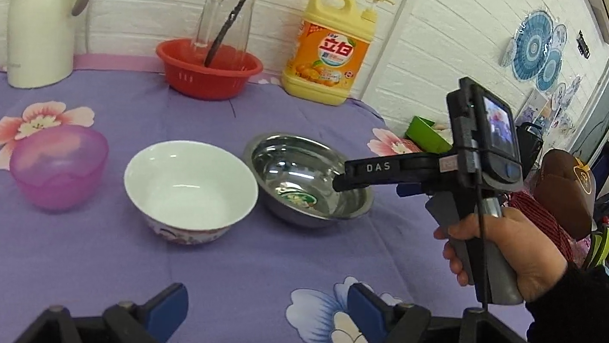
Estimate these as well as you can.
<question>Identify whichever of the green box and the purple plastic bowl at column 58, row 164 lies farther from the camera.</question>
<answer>green box</answer>
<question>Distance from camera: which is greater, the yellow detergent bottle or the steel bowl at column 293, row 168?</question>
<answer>yellow detergent bottle</answer>
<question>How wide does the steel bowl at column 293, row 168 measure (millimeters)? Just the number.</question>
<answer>136</answer>
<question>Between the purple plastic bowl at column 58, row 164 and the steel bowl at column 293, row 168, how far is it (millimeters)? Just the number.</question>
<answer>264</answer>
